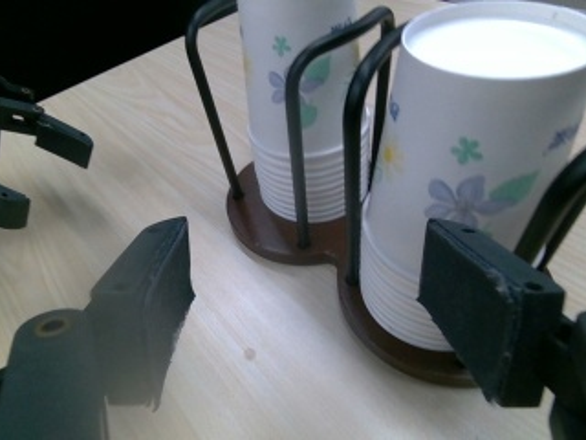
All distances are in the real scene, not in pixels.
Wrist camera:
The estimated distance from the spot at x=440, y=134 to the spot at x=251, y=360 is 14.5cm.
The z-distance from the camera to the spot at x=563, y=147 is 11.8cm.
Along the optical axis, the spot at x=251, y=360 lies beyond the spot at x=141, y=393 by 13.3cm.
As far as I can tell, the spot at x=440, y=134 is 11.8cm from the camera.
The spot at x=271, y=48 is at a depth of 17.8cm.
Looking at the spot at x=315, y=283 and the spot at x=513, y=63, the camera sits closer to the spot at x=513, y=63.
